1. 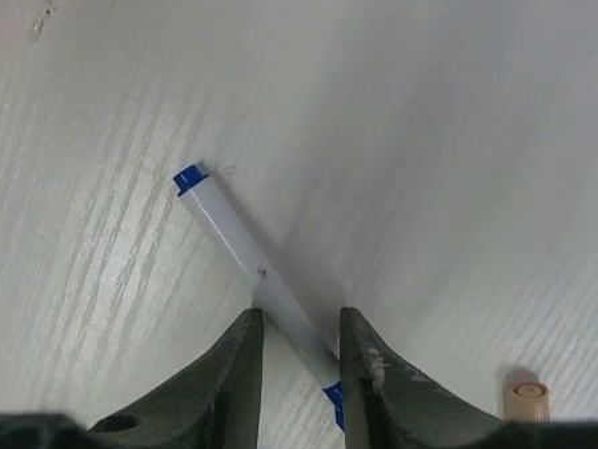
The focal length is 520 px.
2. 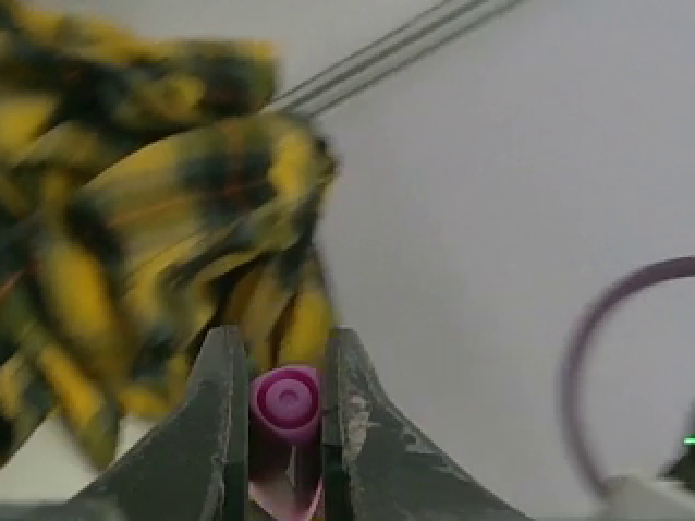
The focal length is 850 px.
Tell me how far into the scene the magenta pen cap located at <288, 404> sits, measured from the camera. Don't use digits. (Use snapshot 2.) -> twelve centimetres
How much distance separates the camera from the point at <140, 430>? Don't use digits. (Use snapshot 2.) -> fifty-five centimetres
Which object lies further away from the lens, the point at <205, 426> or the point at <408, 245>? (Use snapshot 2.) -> the point at <408, 245>
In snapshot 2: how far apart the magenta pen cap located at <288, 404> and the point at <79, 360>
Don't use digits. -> thirty-nine centimetres
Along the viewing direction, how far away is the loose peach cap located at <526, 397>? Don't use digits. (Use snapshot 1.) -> fifteen centimetres
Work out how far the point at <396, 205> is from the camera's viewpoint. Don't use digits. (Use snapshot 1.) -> fourteen centimetres
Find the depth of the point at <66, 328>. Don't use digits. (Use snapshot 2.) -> forty-six centimetres
